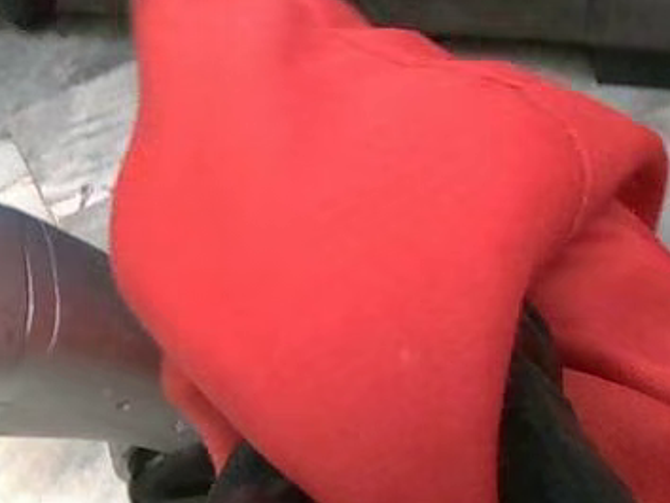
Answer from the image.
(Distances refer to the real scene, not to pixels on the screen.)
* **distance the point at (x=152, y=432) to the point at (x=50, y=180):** 77.6 cm
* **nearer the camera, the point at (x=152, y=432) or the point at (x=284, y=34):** The point at (x=284, y=34)
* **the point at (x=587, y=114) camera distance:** 8.3 cm
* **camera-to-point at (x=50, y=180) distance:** 107.9 cm
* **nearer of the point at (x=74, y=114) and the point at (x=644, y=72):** The point at (x=644, y=72)
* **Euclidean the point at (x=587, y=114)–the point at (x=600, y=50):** 92.6 cm
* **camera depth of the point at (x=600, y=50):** 93.3 cm
